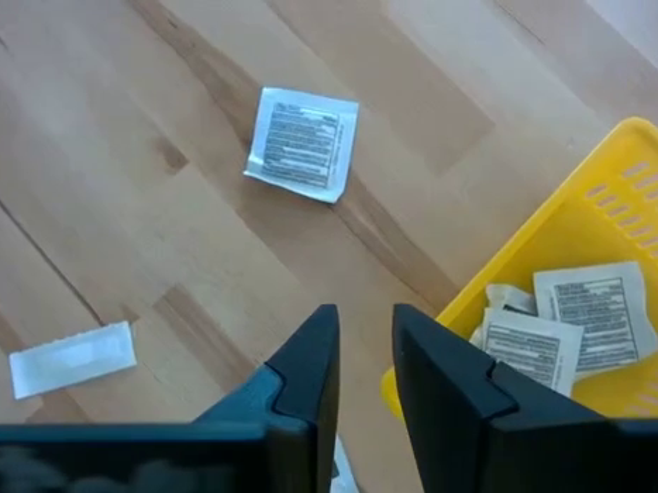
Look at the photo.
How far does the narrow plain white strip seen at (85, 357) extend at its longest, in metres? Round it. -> 0.06 metres.
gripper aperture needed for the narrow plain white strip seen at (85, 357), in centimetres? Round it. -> Around 2 centimetres across.
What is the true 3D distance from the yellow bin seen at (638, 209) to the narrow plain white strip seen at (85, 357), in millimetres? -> I get 273 millimetres.
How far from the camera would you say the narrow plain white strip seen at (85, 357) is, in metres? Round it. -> About 0.22 metres.
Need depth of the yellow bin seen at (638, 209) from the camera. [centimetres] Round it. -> Depth: 21 centimetres.
